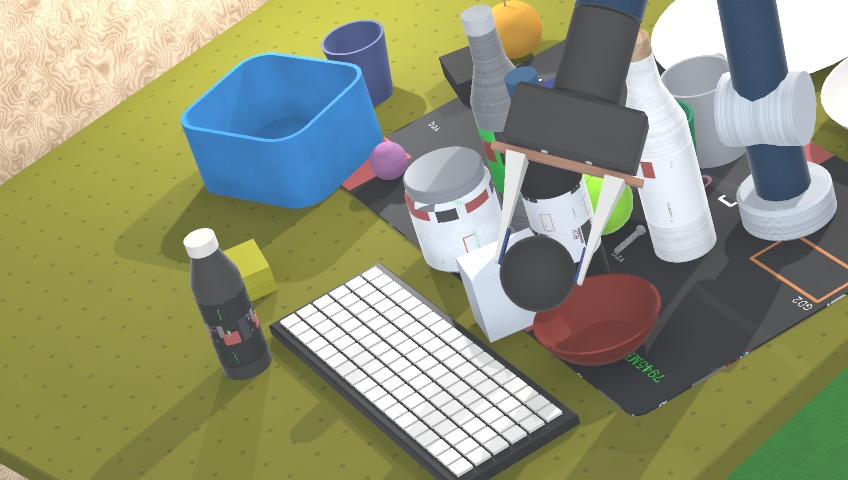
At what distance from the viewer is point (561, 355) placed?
7.336 feet

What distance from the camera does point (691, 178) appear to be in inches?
91.21

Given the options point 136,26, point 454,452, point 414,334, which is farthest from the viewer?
point 136,26

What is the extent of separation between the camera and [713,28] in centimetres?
268.7

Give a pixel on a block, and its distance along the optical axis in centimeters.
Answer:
(253,269), 249.8 centimeters

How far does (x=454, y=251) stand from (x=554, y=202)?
161 mm

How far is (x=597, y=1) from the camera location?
1.86m

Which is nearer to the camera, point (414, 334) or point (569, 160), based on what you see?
point (569, 160)

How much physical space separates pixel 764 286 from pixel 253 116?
2.322 feet

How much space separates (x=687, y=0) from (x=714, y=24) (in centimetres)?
5.5

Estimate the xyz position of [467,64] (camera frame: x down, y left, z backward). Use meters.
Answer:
(-0.190, -0.047, -2.721)

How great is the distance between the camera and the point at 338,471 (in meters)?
2.24

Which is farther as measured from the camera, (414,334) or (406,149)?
(406,149)

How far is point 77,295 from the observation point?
260.3cm

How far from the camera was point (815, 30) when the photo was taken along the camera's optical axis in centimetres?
262.7

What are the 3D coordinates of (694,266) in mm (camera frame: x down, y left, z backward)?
(25, -253, -2347)

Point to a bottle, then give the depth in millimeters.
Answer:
(226,308), 2352 millimeters

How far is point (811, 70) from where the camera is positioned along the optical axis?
2547mm

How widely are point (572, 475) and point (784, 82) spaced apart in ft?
1.36
